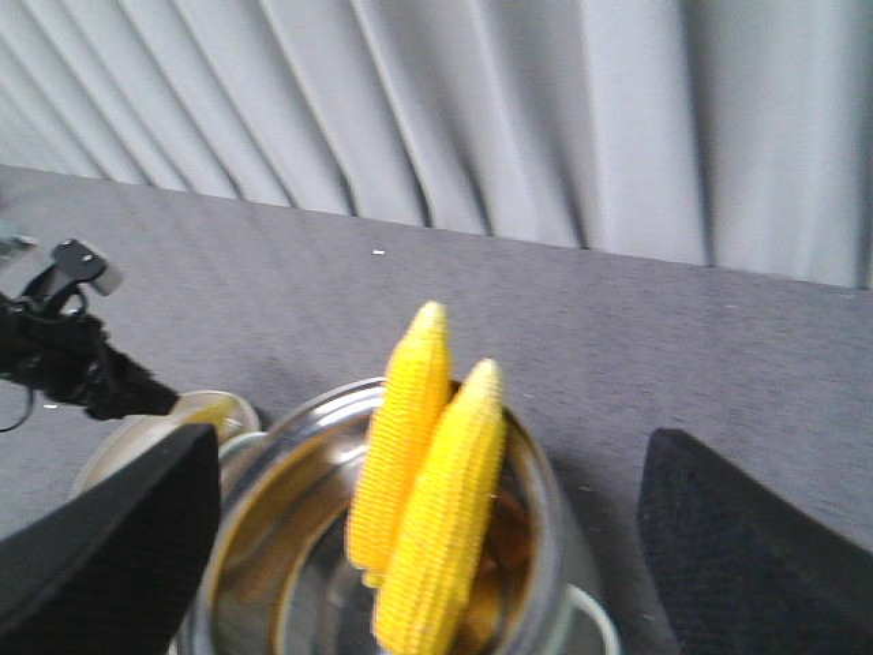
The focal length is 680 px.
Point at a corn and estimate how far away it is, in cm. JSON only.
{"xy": [423, 599], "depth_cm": 39.1}
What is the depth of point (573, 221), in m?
0.720
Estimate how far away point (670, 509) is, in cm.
10.9
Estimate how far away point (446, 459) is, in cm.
40.1
